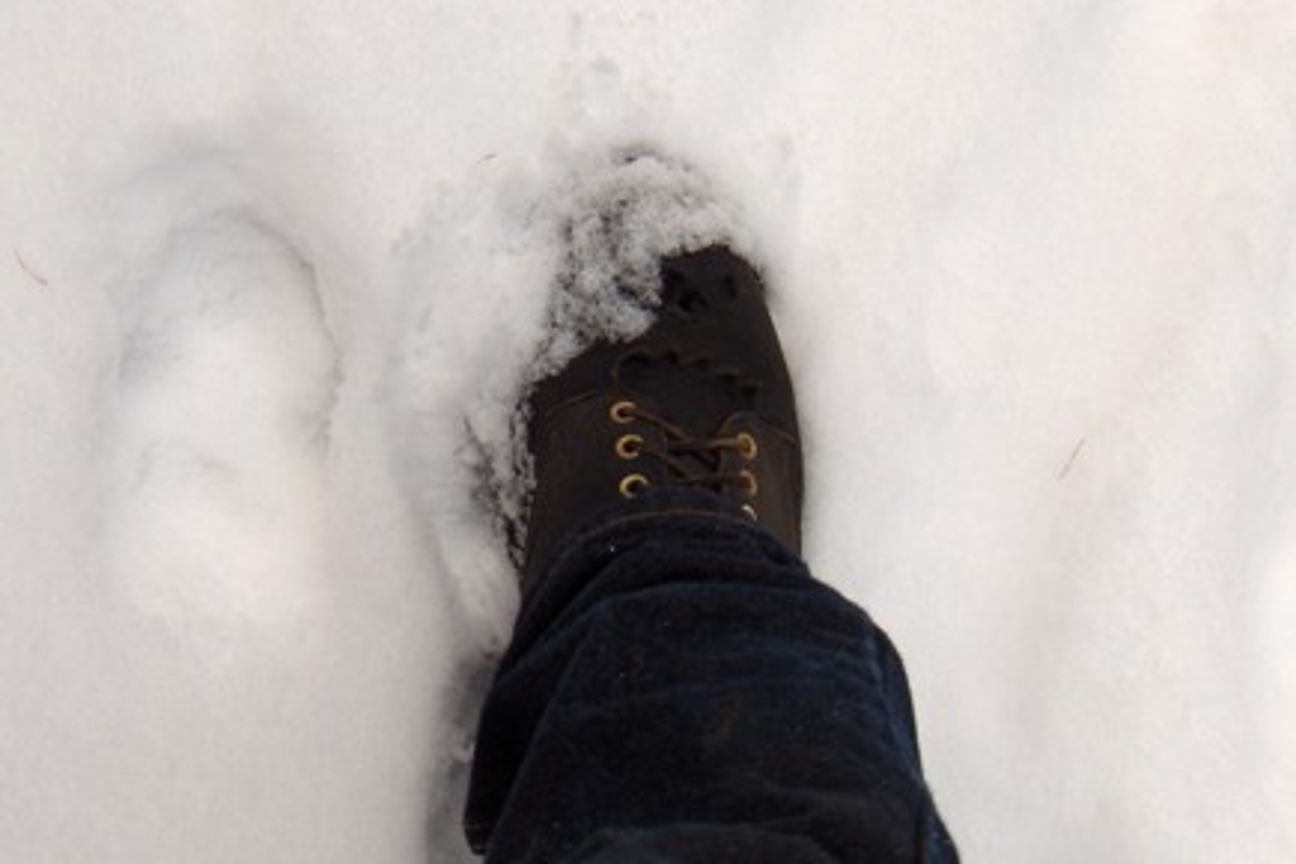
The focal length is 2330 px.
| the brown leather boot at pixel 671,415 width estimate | 111 mm |
